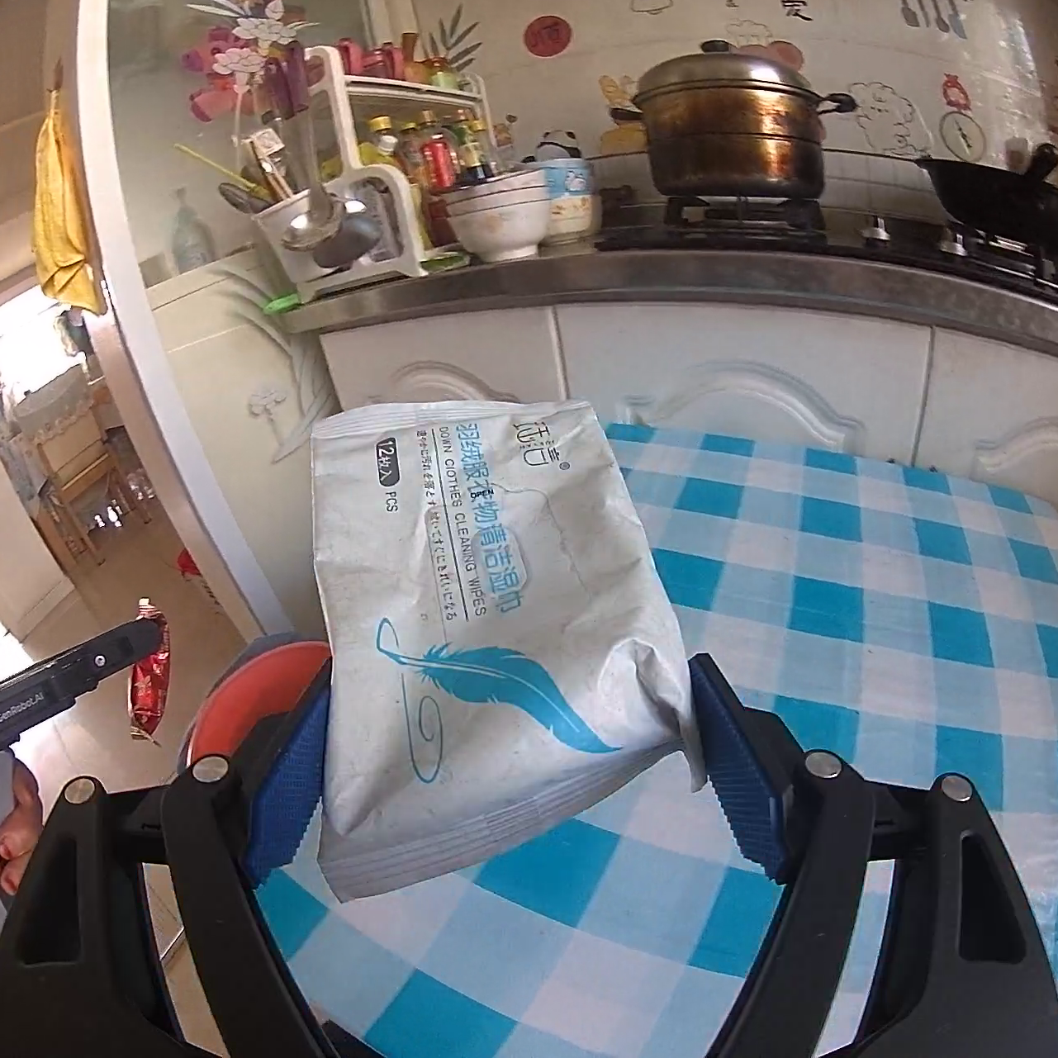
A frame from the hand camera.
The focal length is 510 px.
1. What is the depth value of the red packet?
8.0 inches
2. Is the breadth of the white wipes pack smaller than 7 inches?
yes
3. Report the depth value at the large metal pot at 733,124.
16.6 inches
